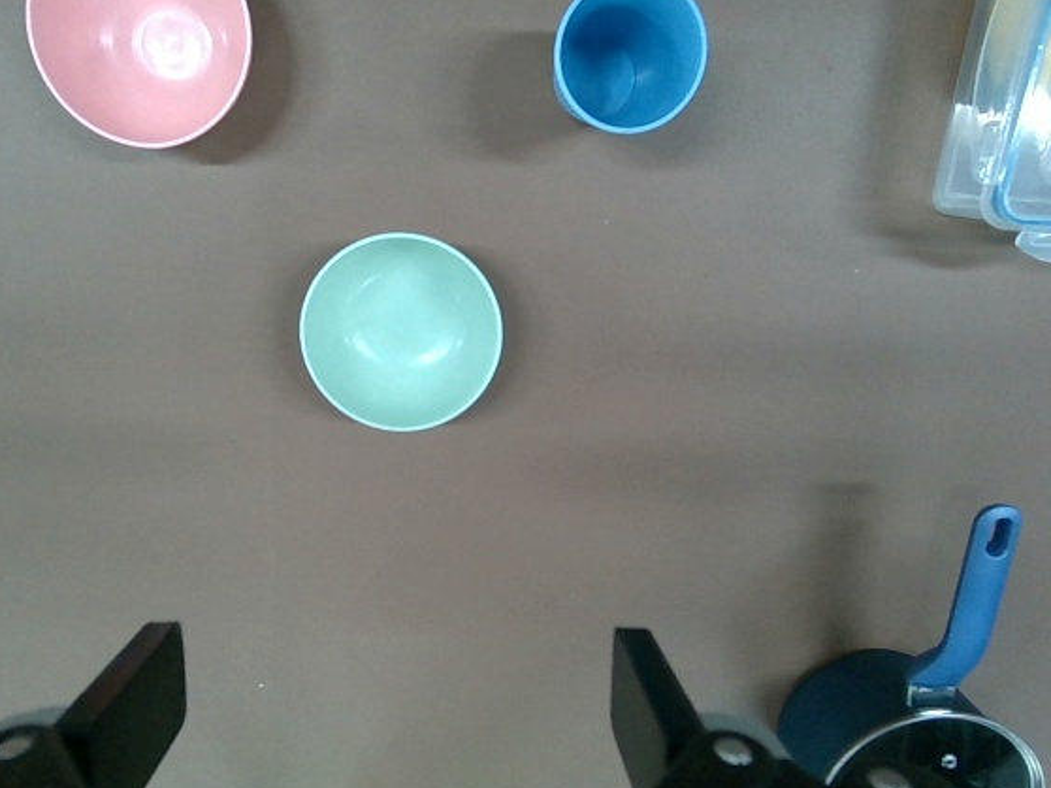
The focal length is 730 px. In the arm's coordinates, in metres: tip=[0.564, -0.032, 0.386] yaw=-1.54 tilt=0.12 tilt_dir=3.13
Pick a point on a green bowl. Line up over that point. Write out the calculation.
Green bowl: at (400, 330)
Spot straight below the gripper: (434, 337)
Error right in the image ≈ -0.025 m
Error up in the image ≈ 0.006 m
Image right, in the arm's axes = (cos(yaw), sin(yaw)) = (cos(-1.54), sin(-1.54)) = (0.031, -1.000)
Image up, in the arm's axes = (-sin(yaw), cos(yaw)) = (1.000, 0.031)
Move = error right × image right + error up × image up = -0.025 × (0.031, -1.000) + 0.006 × (1.000, 0.031) = (0.005, 0.025) m
Target = tip + move = (0.564, -0.032) + (0.005, 0.025) = (0.569, -0.007) m
Distance to move = √(0.005² + 0.025²) = 0.025 m
Lined up to begin with (within 0.02 m)? 0.025 ≥ 0.02, so no
